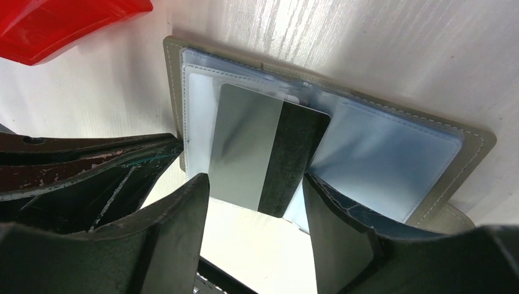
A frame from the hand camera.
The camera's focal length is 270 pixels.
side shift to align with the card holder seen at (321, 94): 3.2 centimeters to the right
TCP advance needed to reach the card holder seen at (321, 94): 1.9 centimeters
